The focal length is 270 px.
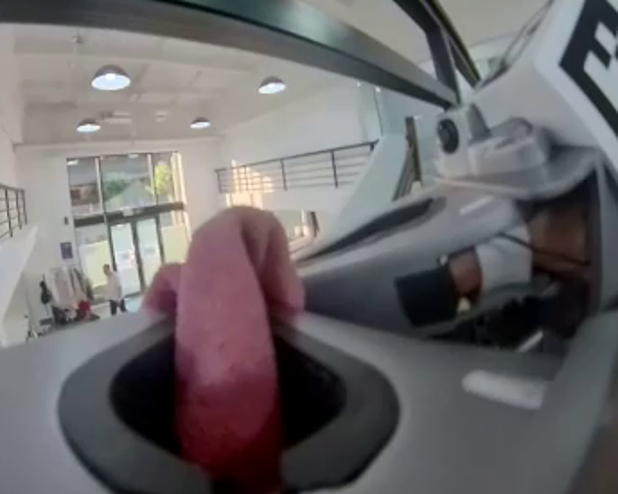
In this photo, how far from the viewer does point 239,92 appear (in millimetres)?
5987

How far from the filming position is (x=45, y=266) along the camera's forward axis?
15.010ft

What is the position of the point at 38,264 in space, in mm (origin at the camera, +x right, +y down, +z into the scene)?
(-6103, 902, 4418)

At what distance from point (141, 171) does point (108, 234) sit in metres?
2.053

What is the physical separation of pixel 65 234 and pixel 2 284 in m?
4.787

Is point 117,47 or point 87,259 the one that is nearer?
point 117,47

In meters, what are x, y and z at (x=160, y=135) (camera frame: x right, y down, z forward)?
(-3.890, -2.911, 6.032)

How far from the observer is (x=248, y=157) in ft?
23.078

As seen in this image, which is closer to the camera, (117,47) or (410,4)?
(410,4)

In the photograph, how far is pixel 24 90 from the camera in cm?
281.5

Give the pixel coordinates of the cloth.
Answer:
(229, 342)

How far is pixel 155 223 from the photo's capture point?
23.130 feet

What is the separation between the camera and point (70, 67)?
9.267 feet

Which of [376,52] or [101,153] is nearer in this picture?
[376,52]

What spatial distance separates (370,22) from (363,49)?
5.419 meters

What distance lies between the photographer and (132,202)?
20.810 feet

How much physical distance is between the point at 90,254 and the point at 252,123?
5758mm

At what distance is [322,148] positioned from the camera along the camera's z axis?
227.66 inches
